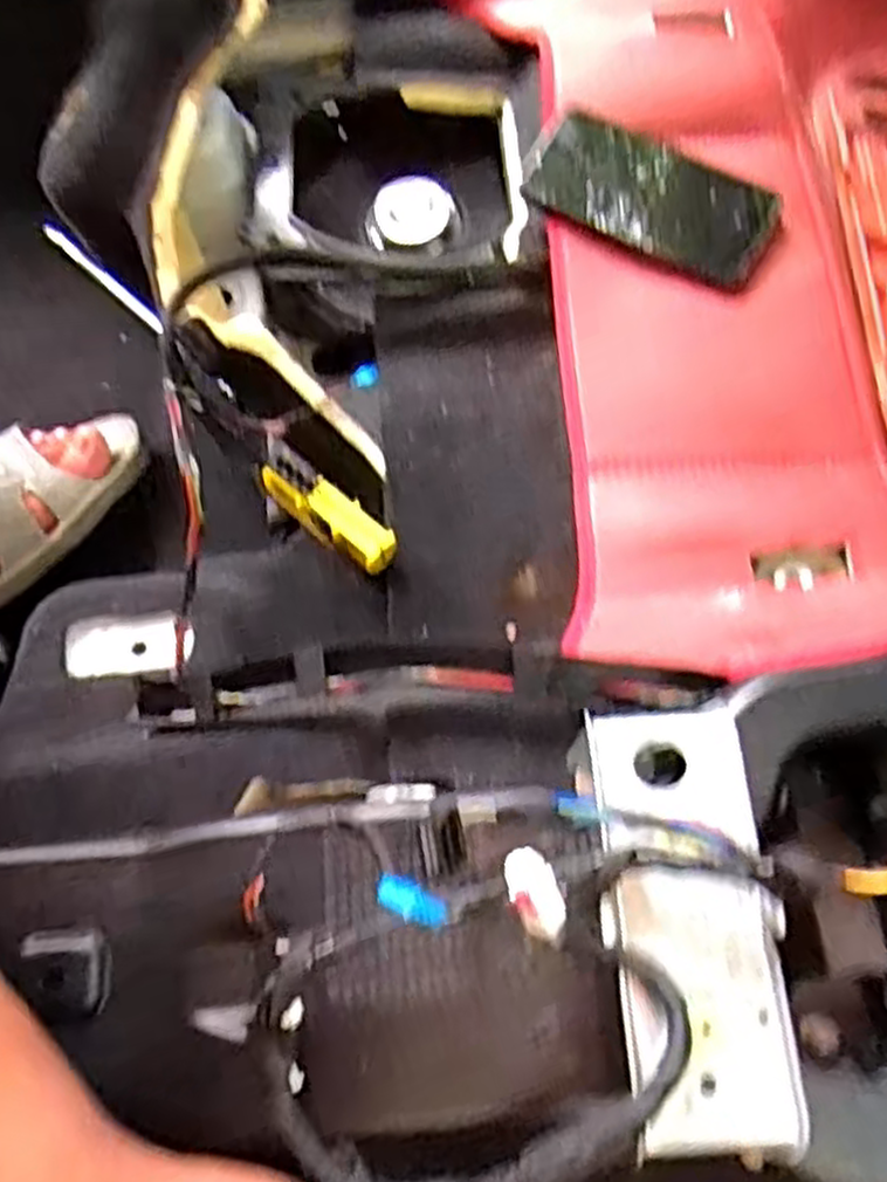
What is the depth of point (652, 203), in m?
0.589
